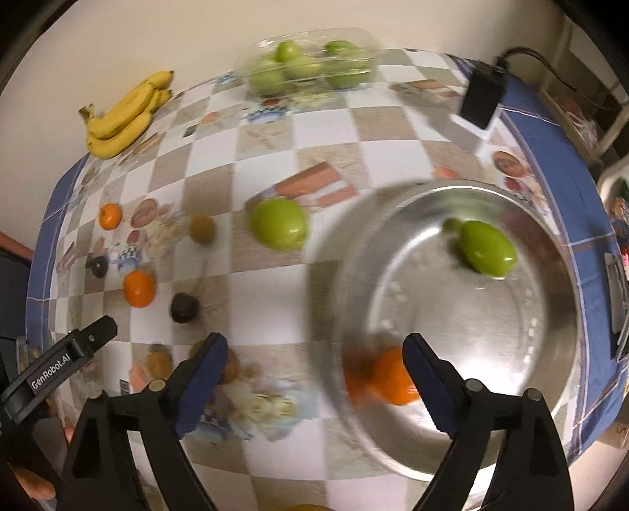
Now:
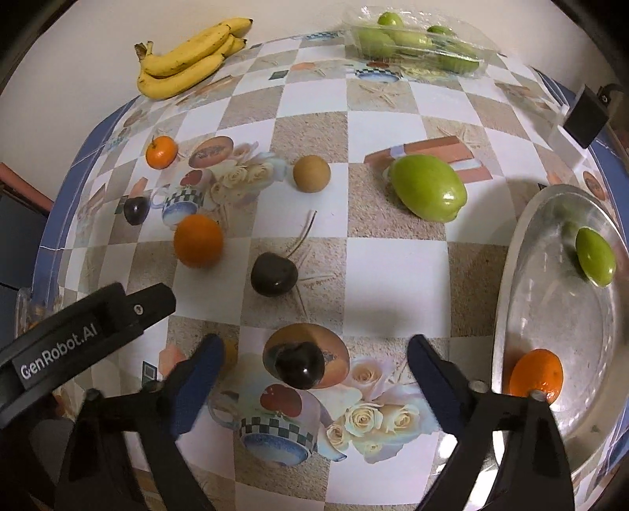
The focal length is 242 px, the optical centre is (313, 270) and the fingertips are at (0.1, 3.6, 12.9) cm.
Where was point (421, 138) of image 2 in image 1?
[291, 174]
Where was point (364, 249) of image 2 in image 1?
[241, 280]
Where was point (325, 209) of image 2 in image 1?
[215, 254]
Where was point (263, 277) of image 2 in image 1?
[174, 311]
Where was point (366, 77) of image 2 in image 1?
[256, 120]
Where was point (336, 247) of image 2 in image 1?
[223, 281]
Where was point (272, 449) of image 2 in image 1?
[204, 432]
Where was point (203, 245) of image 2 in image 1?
[141, 291]
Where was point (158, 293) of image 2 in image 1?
[103, 324]
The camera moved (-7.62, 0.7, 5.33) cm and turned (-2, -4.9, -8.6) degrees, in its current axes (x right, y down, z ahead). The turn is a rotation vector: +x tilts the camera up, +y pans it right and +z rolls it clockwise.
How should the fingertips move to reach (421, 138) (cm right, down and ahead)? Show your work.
Same point in image 1: (291, 174)
Lens distortion: too large to triangulate
Depth ≈ 16.2 cm
Right of the camera ≈ 8.8 cm
Down from the camera ≈ -10.8 cm
From the fingertips = (right, down, depth) - fingertips = (8.8, -10.8, 16.2) - (0.1, 3.6, 12.9) = (8.7, -14.4, 3.3) cm
Would closing now pinch that exact spot? no
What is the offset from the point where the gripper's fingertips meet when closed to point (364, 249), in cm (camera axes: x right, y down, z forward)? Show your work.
Same point in image 1: (241, 280)
Lens distortion: small
With the camera's turn undone = (241, 280) rotated by (2, 4.9, 8.6) degrees = (263, 262)
Shift in x = 263 - 364 = -101 px
Pixels from centre = 263 - 313 = -50 px
Depth = (focal length · move right - pixels from centre · move ahead) / shift = (242 · (-7.62) - (-50) · 5.33) / (-101) = (-1844.04 - (-266.5)) / (-101) = -1577.54 / (-101) = 15.6 cm
Right of the camera = (x - centre x) · depth / focal length = (364 - 313) · 15.6 / 242 = 3.3 cm
Down from the camera = (y - centre y) · depth / focal length = (249 - 270) · 15.6 / 242 = -1.4 cm
From the fingertips = (right, down, depth) - fingertips = (3.3, -1.4, 15.6) - (0.1, 3.6, 12.9) = (3.2, -5.0, 2.7) cm
Would closing now pinch that exact spot? no
